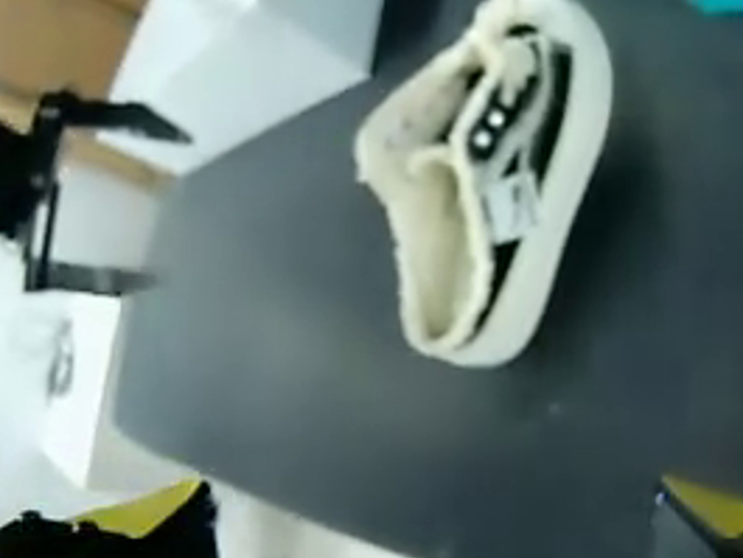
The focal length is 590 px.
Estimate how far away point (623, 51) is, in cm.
37.3
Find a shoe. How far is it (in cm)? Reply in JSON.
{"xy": [478, 166], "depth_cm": 31.0}
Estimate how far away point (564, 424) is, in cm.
32.7
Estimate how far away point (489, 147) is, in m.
0.315
